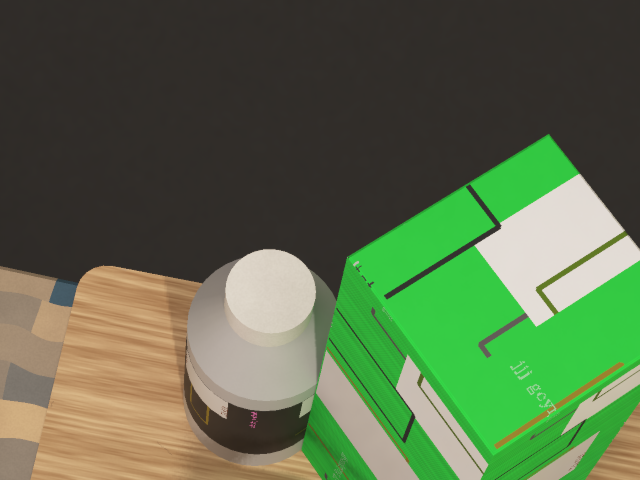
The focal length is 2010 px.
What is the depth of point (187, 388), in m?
0.734
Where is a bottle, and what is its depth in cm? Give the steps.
Pixel: (255, 356)
Opposite edges: (186, 339), (319, 371)
Size in the image = sqrt((319 - 186)^2 + (371 - 339)^2) = 137 px
True size ≈ 4.7 cm
Depth = focal length * true size / size in the image = 2010 * 4.7 / 137 = 69.0 cm
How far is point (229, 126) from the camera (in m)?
1.559
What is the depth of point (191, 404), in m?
0.738
